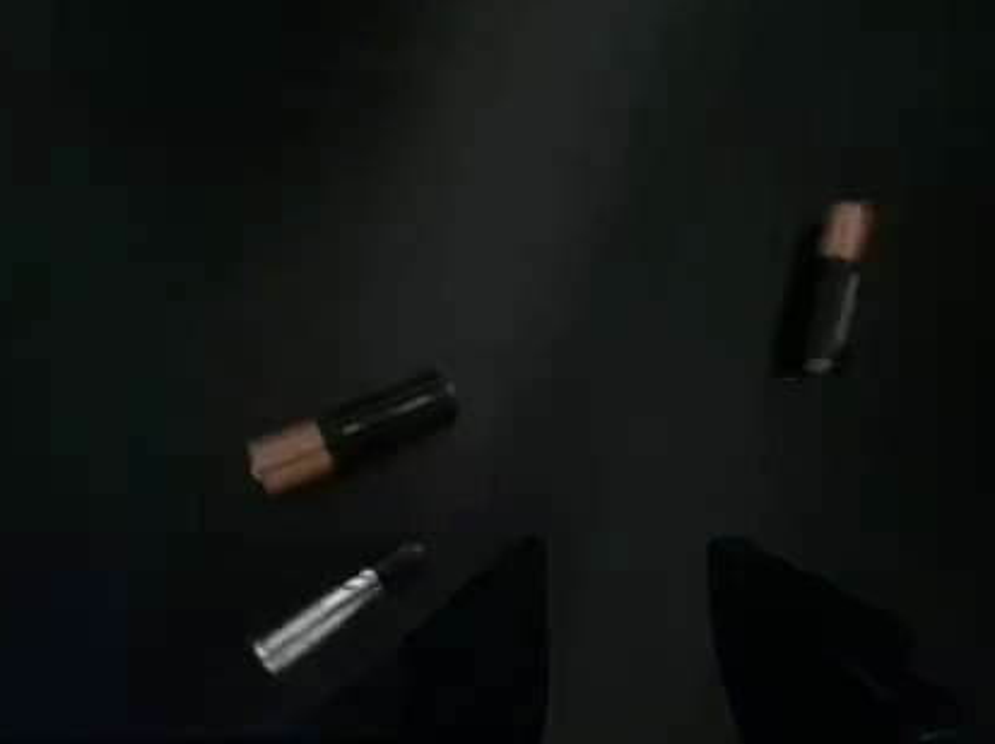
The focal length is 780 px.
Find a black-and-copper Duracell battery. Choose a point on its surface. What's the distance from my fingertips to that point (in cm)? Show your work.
Where the fingertips would meet: at (629, 569), depth ≈ 11.0 cm
Black-and-copper Duracell battery: at (827, 261), depth ≈ 22.1 cm
Ahead = object depth − fingertip depth = 22.1 − 11.0 = 11.1 cm
Right of the fingertips ≈ 6.7 cm
Down from the fingertips ≈ -6.8 cm
Straight-line distance = √(ahead² + right² + down²) = √(11.1² + 6.7² + (-6.8)²) = 14.6 cm
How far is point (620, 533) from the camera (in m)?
0.209
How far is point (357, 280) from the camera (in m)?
0.196
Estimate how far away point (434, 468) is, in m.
0.197
